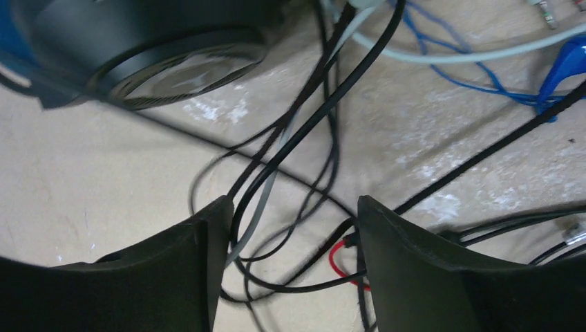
| 3D dist the spot at column 423, row 263 to the spot at column 229, row 227 | 91 mm. |
| which nearer the spot at column 281, row 184 vs the spot at column 376, row 68 | The spot at column 376, row 68. |
| the spot at column 279, row 279 observed depth | 238 mm. |
| viewer distance to the spot at column 504, row 142 | 159 mm. |
